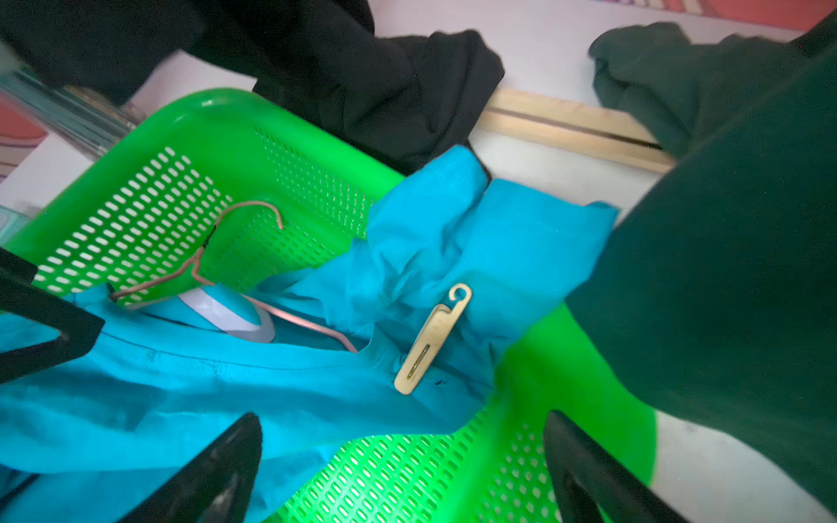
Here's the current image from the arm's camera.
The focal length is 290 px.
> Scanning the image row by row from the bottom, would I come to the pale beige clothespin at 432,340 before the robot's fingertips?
No.
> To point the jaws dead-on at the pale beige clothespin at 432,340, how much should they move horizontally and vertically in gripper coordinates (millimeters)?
16 millimeters right, 34 millimeters down.
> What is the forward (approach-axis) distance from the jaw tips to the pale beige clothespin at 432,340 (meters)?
0.080 meters.
